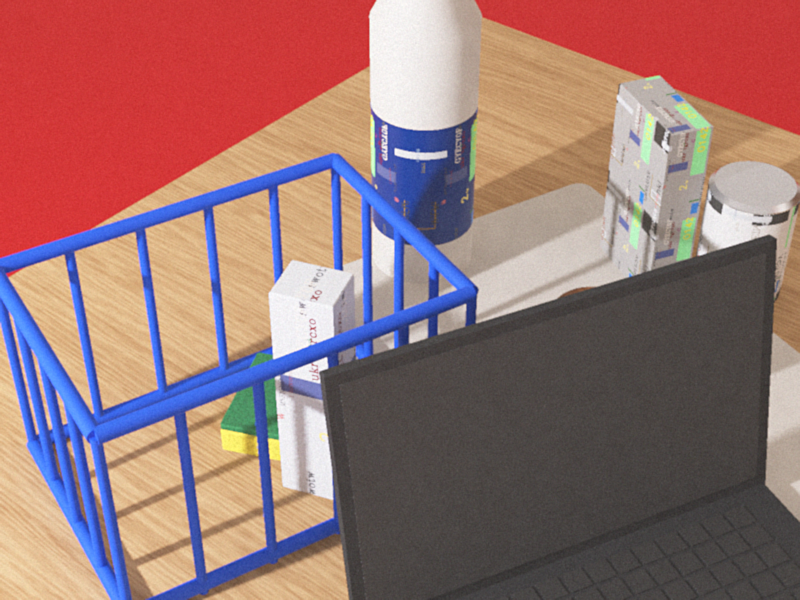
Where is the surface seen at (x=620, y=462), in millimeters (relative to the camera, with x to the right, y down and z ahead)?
(148, 109, 922)

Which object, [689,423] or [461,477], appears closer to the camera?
[461,477]

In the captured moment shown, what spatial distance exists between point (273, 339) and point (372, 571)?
0.166 m

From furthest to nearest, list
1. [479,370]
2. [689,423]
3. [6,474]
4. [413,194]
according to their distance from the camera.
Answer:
[413,194] → [6,474] → [689,423] → [479,370]

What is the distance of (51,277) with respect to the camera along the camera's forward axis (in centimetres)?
119.8

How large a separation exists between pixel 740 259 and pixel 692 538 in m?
0.199

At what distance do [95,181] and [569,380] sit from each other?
84.28 inches

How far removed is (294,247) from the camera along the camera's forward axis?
4.044 feet

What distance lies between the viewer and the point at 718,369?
92.6 cm

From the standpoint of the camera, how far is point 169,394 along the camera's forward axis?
3.499 feet

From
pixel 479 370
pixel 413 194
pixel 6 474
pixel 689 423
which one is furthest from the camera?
pixel 413 194

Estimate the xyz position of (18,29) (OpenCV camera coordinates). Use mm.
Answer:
(-936, -664, 3378)

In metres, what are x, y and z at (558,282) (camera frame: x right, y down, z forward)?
(0.137, -0.015, 1.193)

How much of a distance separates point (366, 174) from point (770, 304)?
506mm

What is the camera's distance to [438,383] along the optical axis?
0.831 m

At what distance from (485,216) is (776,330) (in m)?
0.285

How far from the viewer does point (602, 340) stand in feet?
2.861

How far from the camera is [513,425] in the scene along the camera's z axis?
869 mm

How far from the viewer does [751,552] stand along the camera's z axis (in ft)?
3.087

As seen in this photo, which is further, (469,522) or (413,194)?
(413,194)

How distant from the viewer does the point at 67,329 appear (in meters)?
1.143

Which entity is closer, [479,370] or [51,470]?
[479,370]

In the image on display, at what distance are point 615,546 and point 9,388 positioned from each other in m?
0.488
